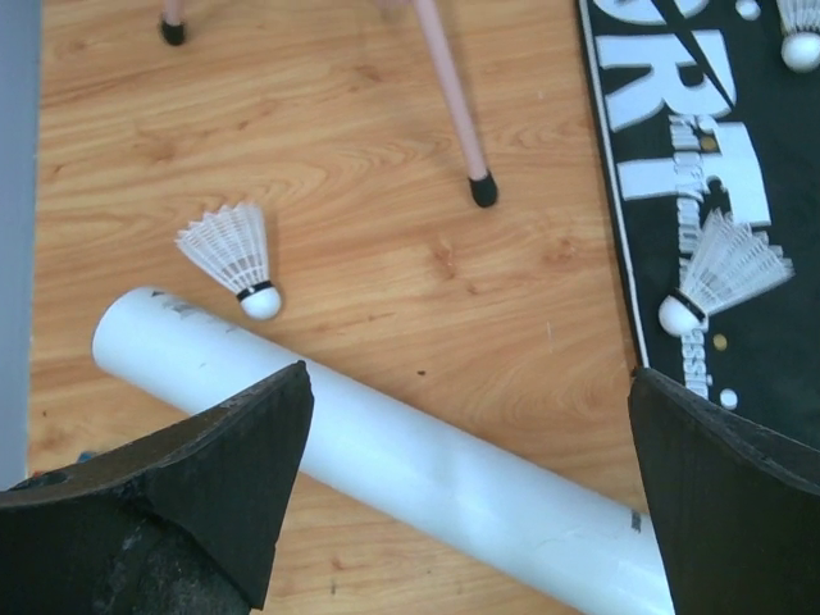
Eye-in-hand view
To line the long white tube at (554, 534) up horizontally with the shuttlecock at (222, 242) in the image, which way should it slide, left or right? left
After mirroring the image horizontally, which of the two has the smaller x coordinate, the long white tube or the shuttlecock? the long white tube
